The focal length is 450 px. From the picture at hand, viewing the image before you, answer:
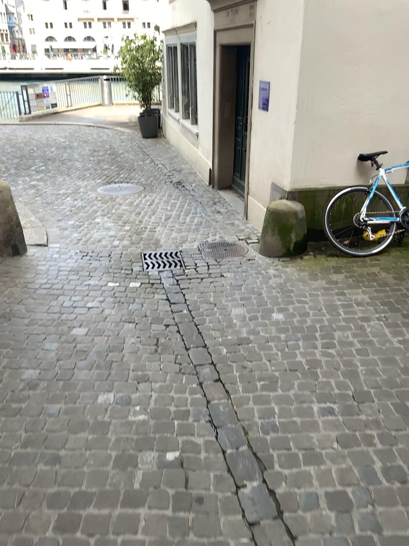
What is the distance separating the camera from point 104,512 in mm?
1706

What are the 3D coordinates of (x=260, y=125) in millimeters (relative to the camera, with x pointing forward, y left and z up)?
(4855, -602, 1508)

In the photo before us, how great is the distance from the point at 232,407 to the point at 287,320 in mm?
999

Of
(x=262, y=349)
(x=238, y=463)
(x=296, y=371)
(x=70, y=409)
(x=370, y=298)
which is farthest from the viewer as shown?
(x=370, y=298)

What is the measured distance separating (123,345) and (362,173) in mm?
2918

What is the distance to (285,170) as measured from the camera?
14.5 feet

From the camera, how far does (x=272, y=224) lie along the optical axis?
14.1 feet

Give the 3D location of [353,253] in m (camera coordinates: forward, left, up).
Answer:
(4.14, -1.37, 0.12)

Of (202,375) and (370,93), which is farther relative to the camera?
(370,93)

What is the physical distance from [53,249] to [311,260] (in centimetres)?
252

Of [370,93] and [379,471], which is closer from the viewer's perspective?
[379,471]

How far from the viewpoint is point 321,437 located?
208 cm

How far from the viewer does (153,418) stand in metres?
2.23

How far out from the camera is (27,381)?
248cm

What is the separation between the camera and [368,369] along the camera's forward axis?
2.56 m

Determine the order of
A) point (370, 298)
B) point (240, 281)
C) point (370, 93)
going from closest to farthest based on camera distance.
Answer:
point (370, 298) → point (240, 281) → point (370, 93)

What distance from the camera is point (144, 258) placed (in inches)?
173

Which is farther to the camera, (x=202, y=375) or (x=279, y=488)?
(x=202, y=375)

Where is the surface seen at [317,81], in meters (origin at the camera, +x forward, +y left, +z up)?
(3.99, -1.00, 1.63)

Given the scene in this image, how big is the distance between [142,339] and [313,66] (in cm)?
276

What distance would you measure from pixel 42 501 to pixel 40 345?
123 cm

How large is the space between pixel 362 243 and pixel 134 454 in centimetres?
319

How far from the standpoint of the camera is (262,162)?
491 centimetres
